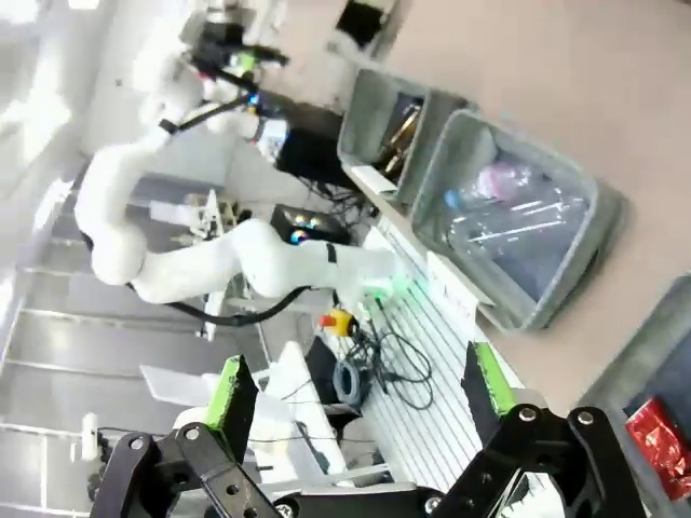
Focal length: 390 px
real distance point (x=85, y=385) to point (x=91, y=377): 9.8 cm
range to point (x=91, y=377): 266.5 cm
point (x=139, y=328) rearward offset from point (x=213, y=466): 314.4 cm
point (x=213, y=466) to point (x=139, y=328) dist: 367.1 cm
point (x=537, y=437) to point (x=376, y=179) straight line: 71.2 cm
